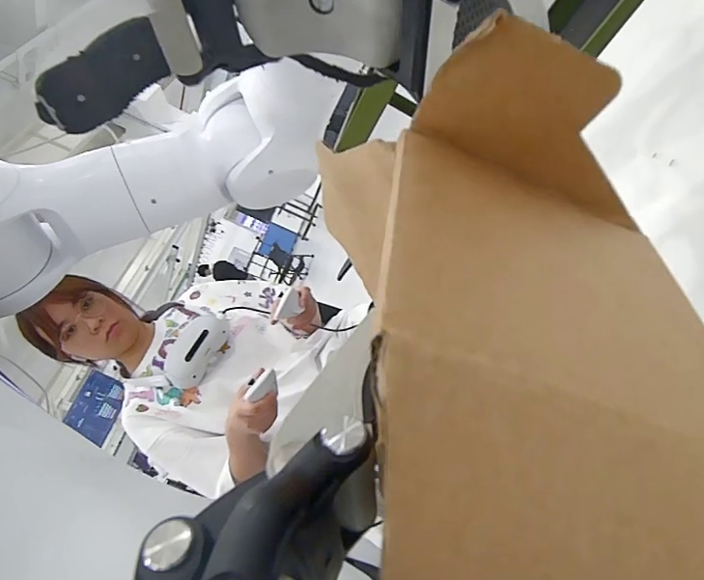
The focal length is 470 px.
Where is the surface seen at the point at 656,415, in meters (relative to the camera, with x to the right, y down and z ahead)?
(0.051, 0.021, 0.070)

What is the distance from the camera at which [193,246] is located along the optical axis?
592.5 centimetres

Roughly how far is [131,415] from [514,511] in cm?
103.5

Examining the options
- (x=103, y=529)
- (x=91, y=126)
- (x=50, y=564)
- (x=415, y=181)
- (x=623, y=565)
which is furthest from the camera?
(x=103, y=529)

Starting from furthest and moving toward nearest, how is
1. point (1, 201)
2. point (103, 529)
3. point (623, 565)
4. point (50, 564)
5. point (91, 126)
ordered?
point (1, 201), point (103, 529), point (50, 564), point (91, 126), point (623, 565)

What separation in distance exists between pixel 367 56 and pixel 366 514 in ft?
0.47

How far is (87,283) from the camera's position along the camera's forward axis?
0.97 m

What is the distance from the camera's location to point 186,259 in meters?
5.86

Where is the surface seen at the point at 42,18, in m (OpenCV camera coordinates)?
(-3.139, -2.743, 4.944)

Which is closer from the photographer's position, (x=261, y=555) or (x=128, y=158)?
(x=261, y=555)

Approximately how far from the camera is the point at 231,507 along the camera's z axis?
3.03 inches

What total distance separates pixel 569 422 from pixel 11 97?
6316 millimetres

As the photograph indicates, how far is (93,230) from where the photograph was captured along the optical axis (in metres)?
0.47

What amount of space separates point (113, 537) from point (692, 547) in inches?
17.21

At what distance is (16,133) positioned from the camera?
519.3 cm

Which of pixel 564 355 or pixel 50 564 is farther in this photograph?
pixel 50 564

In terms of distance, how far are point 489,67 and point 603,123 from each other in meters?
0.37

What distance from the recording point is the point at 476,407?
6.0 centimetres

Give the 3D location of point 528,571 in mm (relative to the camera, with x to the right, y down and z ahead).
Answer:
(21, 34, 51)

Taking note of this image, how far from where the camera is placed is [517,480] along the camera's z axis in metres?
0.06

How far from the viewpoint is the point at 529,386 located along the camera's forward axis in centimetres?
6.6

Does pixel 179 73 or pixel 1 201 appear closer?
pixel 179 73

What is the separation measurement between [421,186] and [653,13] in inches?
17.98
